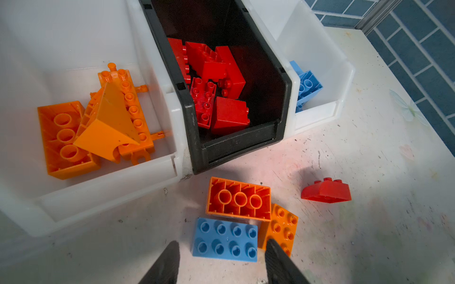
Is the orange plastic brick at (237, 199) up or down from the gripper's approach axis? down
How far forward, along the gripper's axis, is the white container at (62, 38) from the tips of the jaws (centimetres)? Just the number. 13.1
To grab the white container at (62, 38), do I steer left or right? left
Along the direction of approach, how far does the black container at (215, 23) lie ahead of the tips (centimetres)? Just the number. 20.4
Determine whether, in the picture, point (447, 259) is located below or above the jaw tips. below
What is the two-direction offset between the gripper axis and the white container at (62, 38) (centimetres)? left: 16.2, then up: 11.1
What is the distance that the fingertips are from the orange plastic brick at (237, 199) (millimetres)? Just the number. 67
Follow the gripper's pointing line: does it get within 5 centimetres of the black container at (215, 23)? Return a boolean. false
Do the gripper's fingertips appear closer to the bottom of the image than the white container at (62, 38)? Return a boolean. true
